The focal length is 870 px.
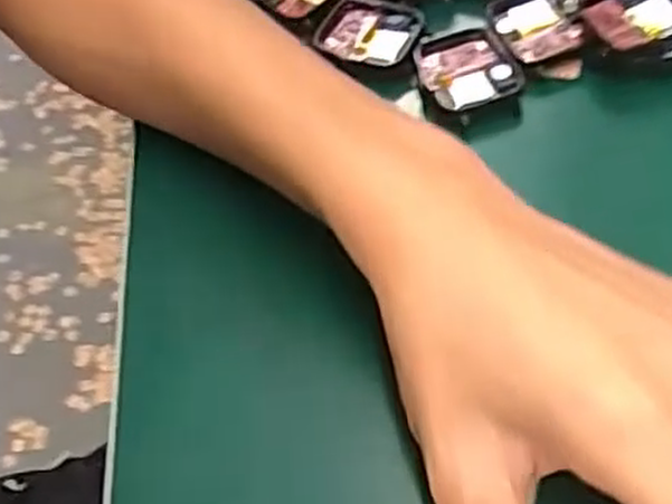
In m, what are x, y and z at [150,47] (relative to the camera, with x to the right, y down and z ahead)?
(-0.069, -0.077, 0.322)

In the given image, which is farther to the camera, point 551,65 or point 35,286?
point 35,286

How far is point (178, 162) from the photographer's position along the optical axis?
1.146ft

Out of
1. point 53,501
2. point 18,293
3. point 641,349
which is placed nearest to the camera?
point 641,349

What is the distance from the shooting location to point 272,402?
0.295 metres

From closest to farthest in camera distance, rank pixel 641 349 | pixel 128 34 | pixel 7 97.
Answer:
pixel 641 349
pixel 128 34
pixel 7 97

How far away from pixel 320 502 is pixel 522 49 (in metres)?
0.199

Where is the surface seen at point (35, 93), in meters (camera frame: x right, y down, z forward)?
(-0.495, -0.265, 1.446)

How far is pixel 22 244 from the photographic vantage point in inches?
50.35

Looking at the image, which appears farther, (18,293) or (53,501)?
(18,293)

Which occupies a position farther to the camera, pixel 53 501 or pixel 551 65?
pixel 53 501

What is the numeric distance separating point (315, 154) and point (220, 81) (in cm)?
5.1

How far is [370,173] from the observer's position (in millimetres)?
274

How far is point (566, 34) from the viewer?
35.5 centimetres

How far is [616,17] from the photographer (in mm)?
346

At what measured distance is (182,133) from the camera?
1.128 ft

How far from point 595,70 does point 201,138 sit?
163 mm

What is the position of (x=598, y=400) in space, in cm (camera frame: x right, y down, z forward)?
(6.3, 3.5, 20.9)

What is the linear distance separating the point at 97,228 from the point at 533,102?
3.306 feet

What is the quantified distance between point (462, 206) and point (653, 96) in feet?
0.444

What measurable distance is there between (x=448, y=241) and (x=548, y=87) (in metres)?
0.130

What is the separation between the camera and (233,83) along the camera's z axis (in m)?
0.300

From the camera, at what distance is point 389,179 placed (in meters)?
0.272
